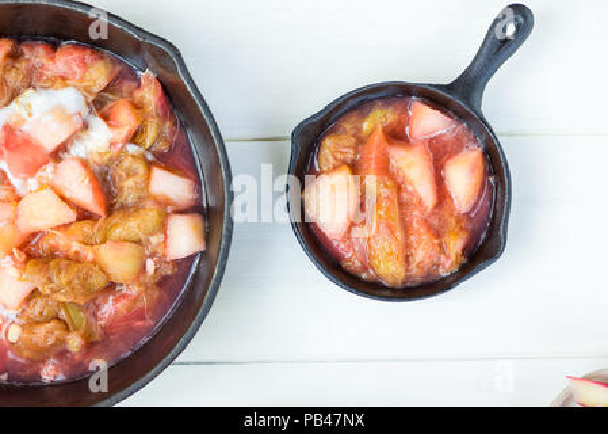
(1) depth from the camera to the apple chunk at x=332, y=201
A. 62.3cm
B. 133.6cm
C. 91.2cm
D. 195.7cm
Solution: A
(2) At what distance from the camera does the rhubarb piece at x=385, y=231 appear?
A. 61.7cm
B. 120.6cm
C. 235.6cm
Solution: A
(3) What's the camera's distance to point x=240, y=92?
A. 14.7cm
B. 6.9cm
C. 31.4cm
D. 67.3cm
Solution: D
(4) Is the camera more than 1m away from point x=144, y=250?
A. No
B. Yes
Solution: A
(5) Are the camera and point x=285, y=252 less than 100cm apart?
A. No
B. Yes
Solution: B
